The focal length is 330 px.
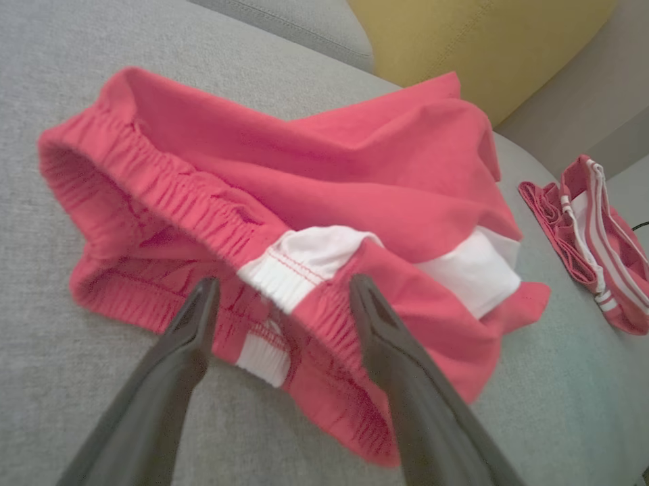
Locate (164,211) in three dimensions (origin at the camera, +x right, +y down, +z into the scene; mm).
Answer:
(-47, -9, 92)

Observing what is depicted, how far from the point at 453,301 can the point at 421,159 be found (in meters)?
0.07

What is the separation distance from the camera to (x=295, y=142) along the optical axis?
0.13m

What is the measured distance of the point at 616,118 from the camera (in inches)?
26.46

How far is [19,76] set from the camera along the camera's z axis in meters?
0.14

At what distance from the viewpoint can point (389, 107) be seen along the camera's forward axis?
176mm

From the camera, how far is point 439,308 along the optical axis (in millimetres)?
115

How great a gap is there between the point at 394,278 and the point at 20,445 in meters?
0.12

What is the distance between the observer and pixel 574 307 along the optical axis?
32.5cm

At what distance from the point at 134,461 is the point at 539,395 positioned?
0.856 ft

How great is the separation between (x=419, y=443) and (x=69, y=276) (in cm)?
12.2

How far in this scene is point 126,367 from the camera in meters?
0.10

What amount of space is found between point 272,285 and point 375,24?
0.76 metres

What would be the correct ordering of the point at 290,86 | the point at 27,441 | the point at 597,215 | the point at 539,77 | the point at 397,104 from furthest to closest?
the point at 539,77
the point at 597,215
the point at 290,86
the point at 397,104
the point at 27,441

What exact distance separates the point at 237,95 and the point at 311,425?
201mm

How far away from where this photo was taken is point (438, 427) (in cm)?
6.2

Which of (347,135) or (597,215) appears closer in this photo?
(347,135)

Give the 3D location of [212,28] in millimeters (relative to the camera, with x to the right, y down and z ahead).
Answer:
(-93, -179, 268)

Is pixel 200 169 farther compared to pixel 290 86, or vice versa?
pixel 290 86

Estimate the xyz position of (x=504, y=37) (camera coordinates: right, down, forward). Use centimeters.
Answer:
(29.8, -34.4, 59.0)

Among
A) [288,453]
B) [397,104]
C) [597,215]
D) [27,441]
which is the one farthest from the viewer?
[597,215]

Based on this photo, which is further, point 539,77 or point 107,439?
point 539,77

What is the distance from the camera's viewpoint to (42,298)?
0.327 feet
